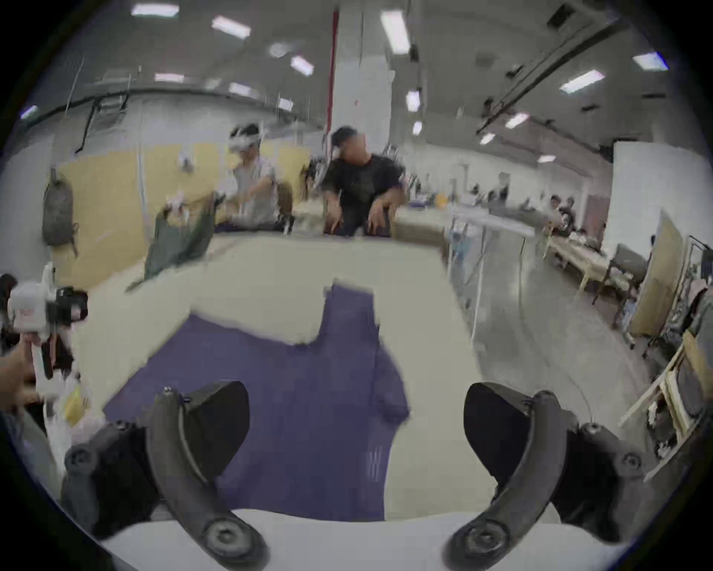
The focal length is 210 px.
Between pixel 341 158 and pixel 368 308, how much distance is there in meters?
1.23

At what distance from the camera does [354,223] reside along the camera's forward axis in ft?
4.89

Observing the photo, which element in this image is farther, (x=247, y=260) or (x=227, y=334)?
(x=247, y=260)

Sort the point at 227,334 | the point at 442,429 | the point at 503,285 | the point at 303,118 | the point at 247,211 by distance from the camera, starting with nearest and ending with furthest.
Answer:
the point at 442,429 → the point at 227,334 → the point at 247,211 → the point at 503,285 → the point at 303,118

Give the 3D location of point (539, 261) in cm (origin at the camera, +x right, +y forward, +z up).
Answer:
(305.8, 265.9, 40.2)

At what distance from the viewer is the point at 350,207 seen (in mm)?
1510

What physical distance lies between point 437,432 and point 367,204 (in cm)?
147.6

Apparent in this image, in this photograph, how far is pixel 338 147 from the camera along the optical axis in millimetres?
1180

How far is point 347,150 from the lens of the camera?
3.873ft

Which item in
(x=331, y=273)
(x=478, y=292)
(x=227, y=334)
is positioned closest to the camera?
(x=227, y=334)

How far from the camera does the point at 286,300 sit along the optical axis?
24.03 inches

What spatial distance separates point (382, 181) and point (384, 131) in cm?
289.4

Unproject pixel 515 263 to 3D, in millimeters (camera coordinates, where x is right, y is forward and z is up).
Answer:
(2257, 2455, 315)

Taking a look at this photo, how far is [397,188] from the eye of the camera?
1376 millimetres

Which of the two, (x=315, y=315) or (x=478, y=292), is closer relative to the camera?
(x=315, y=315)

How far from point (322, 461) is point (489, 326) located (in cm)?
143.3

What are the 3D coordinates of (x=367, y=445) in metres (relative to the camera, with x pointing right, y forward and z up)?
(0.016, 0.266, -0.246)

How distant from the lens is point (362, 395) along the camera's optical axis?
0.34m

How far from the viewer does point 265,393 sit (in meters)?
0.34

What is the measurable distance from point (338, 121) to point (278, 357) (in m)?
4.37

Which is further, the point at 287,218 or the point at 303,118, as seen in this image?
the point at 303,118

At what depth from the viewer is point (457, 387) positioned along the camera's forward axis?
0.36 m

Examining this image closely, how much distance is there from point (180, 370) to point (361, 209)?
1445 millimetres
